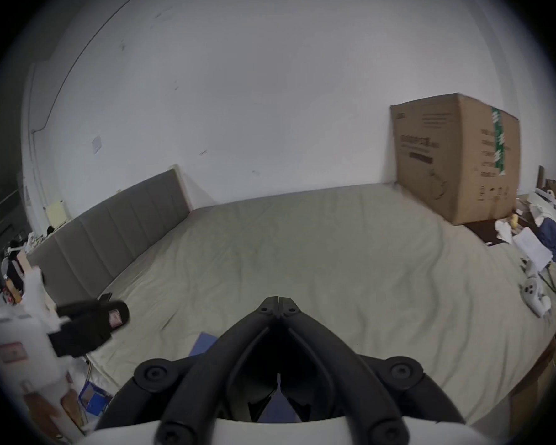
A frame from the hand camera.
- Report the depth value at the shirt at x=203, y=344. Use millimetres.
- 305 mm
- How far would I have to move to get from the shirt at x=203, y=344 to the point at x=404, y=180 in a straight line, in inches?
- 47.2 in
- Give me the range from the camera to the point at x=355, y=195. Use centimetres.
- 87.9 cm
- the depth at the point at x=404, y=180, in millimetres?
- 881 mm
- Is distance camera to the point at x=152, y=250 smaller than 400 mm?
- nope
